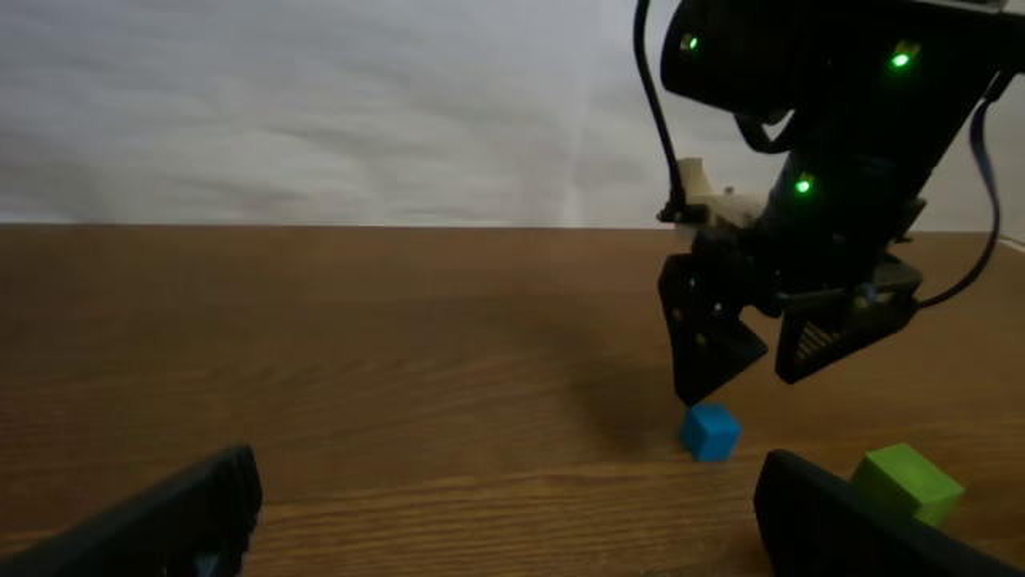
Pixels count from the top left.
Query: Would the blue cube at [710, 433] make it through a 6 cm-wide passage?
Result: Yes.
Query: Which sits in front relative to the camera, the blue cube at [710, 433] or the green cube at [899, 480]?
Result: The green cube is the nearer one.
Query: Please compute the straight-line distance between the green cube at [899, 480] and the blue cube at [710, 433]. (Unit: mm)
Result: It's about 101 mm.
